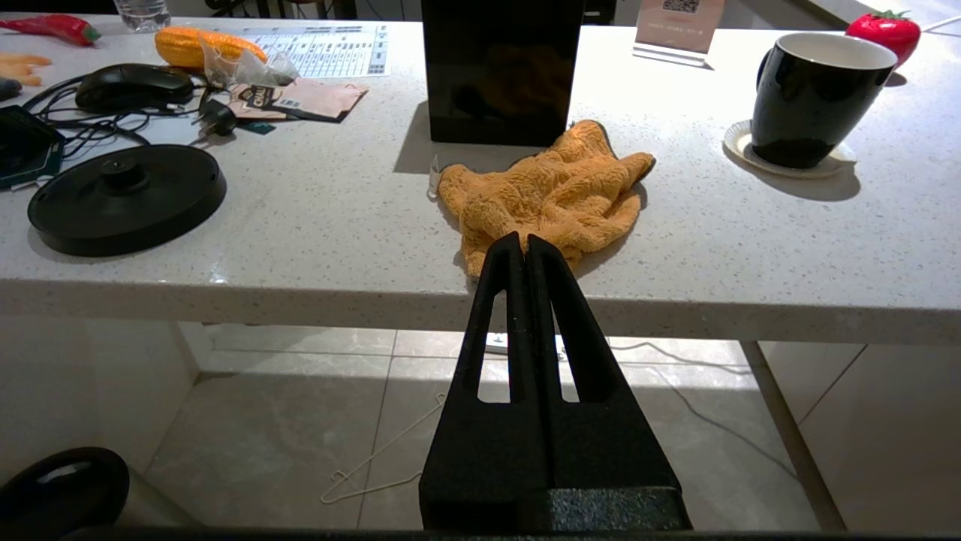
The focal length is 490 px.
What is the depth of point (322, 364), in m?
1.365
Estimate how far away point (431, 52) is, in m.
0.437
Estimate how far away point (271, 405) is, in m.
1.282
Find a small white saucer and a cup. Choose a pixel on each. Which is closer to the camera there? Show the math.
Small white saucer: pixel (838, 162), depth: about 47.1 cm
Cup: pixel (826, 70), depth: about 39.5 cm
Comparison: 39.5 < 47.1
Closer: cup
